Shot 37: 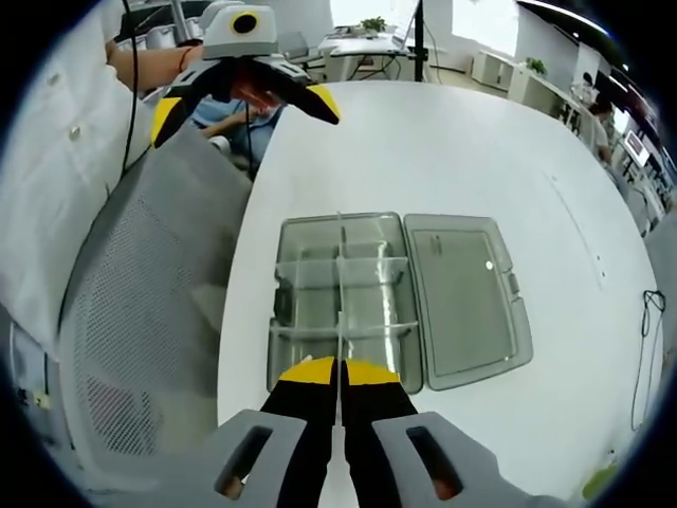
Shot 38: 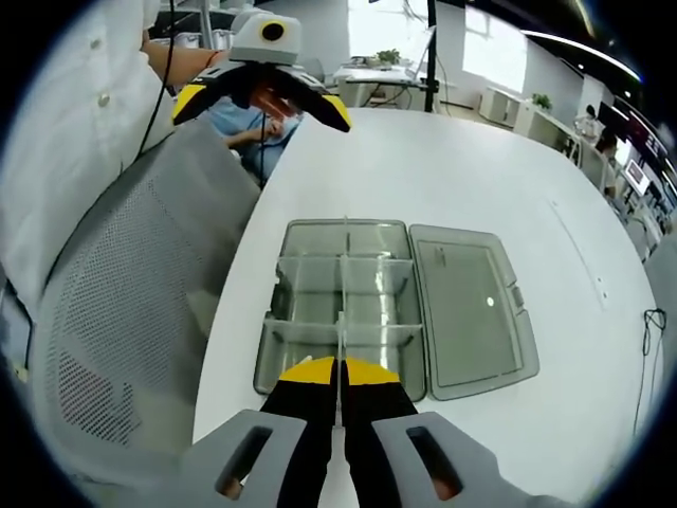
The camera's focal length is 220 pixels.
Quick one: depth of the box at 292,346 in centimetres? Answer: approximately 19 centimetres
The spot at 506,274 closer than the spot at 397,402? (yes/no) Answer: no
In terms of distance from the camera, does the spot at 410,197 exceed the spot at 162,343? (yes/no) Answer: yes
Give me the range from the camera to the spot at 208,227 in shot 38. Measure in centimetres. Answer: approximately 26 centimetres
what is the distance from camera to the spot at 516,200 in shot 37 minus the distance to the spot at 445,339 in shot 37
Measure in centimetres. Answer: approximately 10 centimetres
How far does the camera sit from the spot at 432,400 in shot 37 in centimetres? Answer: approximately 16 centimetres
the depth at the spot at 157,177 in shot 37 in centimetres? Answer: approximately 19 centimetres
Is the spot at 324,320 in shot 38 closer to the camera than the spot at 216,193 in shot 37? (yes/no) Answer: yes
